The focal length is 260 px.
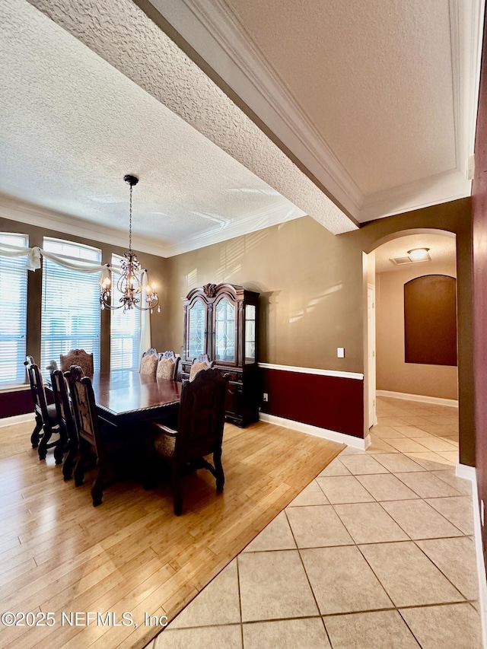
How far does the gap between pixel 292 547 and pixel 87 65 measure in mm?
3409

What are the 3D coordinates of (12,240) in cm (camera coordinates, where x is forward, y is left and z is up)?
(382, 338, 122)

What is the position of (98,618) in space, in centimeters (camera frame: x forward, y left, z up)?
(124, 69, -139)

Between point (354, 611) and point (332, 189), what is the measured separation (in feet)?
9.71

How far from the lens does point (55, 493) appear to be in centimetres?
216

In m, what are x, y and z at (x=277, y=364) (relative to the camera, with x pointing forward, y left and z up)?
(3.82, -0.50, -0.58)

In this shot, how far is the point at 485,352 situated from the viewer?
4.21 feet

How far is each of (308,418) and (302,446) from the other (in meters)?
0.49

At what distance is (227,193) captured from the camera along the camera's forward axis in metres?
3.46

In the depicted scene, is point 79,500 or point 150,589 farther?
point 79,500

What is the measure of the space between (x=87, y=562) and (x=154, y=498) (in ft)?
2.04

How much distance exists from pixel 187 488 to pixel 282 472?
2.96 ft

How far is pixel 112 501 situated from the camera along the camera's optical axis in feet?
6.79

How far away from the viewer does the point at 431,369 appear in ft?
16.9

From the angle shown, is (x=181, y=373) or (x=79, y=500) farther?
(x=181, y=373)

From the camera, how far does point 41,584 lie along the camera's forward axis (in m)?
1.40

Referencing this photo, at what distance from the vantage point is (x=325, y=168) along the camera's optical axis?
7.57ft

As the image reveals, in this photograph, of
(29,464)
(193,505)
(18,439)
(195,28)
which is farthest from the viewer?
(18,439)

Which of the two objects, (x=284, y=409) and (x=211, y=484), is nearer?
(x=211, y=484)

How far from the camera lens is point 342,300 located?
3.25 m

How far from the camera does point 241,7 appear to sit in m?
1.25

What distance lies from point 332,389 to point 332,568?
196 centimetres

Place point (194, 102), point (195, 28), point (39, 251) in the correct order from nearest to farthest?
point (195, 28), point (194, 102), point (39, 251)
